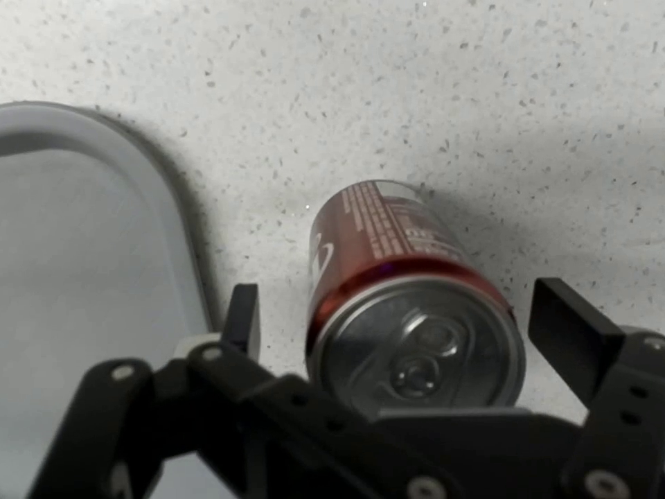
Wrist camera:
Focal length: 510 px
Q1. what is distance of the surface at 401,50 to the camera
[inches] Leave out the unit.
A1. 8.0

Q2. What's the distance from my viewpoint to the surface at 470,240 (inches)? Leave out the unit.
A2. 9.1

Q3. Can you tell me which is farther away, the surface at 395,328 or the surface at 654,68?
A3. surface at 654,68

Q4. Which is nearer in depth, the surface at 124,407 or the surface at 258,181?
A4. surface at 124,407

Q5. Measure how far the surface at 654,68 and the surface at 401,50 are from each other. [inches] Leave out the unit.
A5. 4.0

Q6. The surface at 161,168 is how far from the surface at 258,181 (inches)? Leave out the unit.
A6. 1.6

